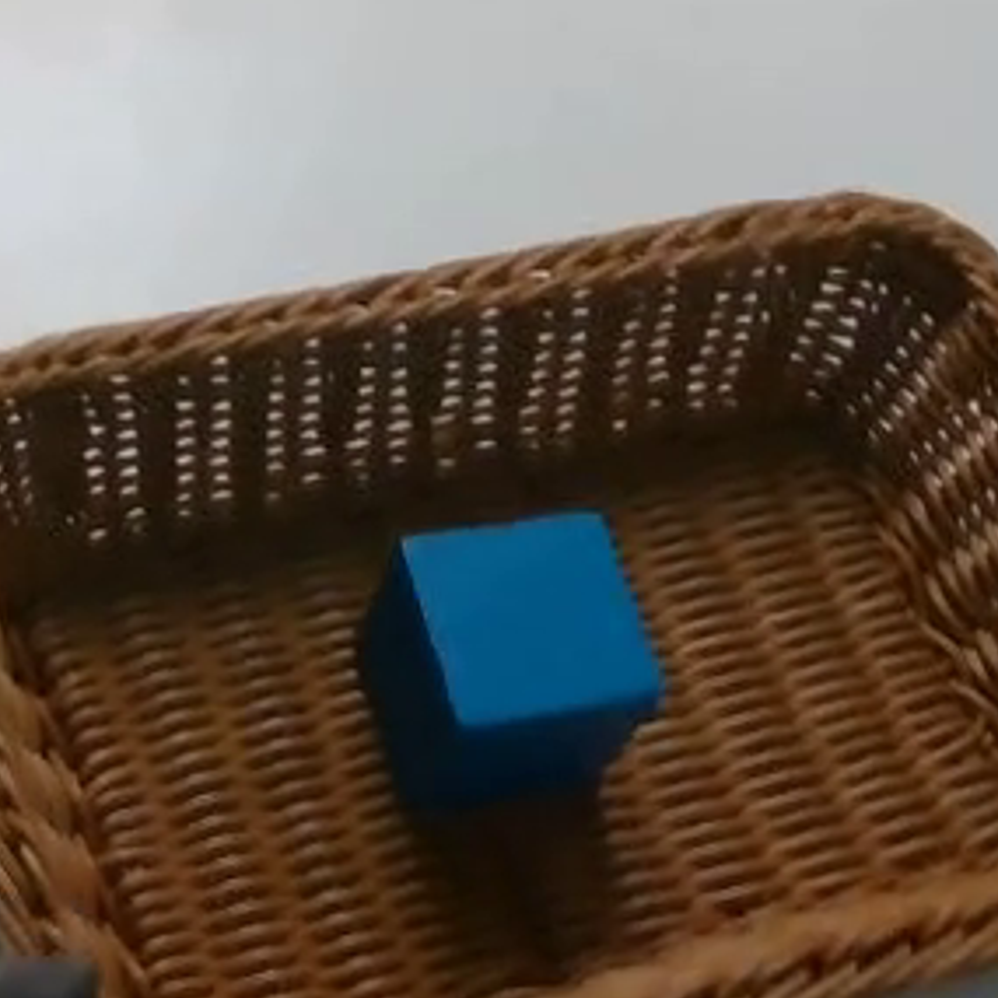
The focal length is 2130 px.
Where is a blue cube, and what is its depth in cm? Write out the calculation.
Pixel: (513, 674)
Edges: (362, 682), (650, 640)
Span in the image = √((650 - 362)² + (682 - 640)²) = 291 px
True span ≈ 7.0 cm
Depth = focal length × true span / span in the image = 2130 × 7.0 / 291 = 51.2 cm
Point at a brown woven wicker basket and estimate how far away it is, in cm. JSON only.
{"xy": [964, 733], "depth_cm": 54.6}
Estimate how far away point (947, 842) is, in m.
0.528
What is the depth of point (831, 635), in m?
0.556
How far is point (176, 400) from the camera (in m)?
0.510
